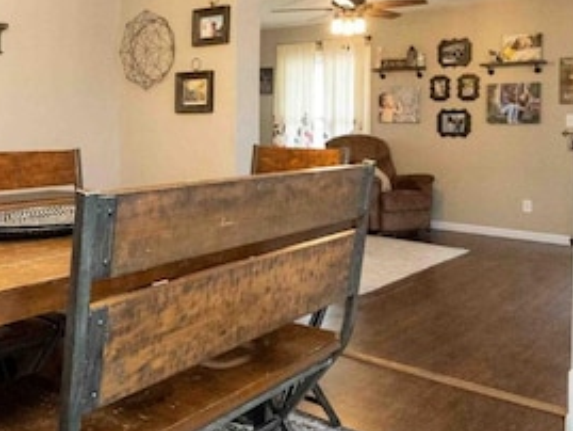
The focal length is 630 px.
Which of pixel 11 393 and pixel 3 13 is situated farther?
pixel 3 13

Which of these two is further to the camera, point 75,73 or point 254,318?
point 75,73

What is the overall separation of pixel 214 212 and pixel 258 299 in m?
0.25

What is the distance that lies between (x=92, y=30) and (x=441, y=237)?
4.02 metres

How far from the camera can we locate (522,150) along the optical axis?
6.20 meters

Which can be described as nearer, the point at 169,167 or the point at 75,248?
the point at 75,248

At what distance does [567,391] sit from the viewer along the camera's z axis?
8.58ft

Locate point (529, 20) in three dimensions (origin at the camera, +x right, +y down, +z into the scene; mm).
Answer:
(2267, -1863, 6009)

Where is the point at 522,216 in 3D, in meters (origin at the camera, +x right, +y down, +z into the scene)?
(2.21, -0.03, 6.25)

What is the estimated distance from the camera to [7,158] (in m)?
1.98

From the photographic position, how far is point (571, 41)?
5756 millimetres

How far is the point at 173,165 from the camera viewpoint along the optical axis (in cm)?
346

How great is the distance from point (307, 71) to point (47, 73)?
465 cm

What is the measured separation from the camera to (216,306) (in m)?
1.13

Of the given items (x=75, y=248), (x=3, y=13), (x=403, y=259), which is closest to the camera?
(x=75, y=248)

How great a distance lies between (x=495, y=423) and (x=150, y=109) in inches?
90.4

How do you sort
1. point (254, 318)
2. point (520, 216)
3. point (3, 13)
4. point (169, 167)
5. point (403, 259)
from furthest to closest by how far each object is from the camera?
point (520, 216)
point (403, 259)
point (169, 167)
point (3, 13)
point (254, 318)

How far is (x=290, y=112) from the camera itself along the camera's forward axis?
25.2 feet

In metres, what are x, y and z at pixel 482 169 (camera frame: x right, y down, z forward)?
(1.91, -0.49, 6.45)

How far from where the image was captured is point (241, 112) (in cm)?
321

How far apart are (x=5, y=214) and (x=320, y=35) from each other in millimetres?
6296

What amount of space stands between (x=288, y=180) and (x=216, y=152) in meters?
2.10

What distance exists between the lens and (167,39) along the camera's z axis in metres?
3.36
